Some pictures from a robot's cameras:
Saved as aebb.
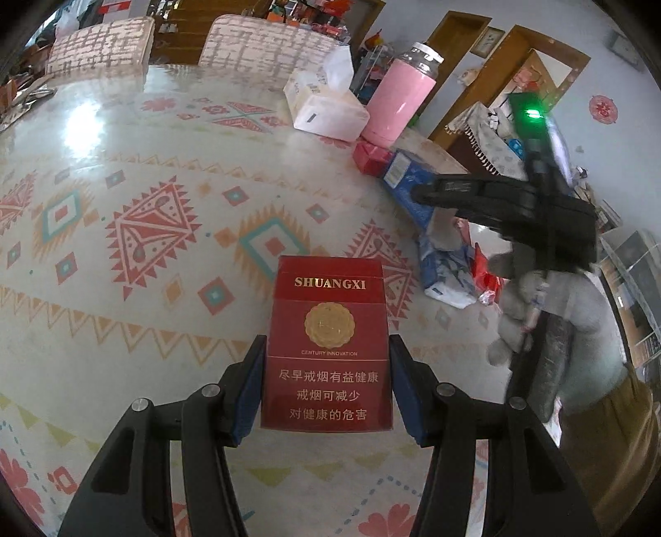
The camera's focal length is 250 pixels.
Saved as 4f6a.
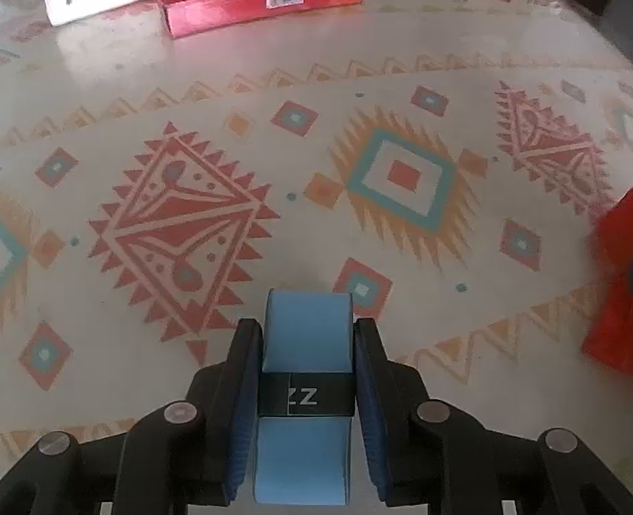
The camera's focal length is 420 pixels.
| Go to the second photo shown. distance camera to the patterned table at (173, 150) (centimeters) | 17.3 |
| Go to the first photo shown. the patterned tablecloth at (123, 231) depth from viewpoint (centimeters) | 13.1 |
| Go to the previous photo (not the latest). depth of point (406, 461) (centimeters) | 12.8 |
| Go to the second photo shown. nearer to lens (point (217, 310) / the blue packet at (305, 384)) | blue packet at (305, 384) |
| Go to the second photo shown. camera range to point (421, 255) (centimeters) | 15.4 |
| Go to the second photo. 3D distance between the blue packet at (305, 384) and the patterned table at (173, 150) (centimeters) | 11.8 |
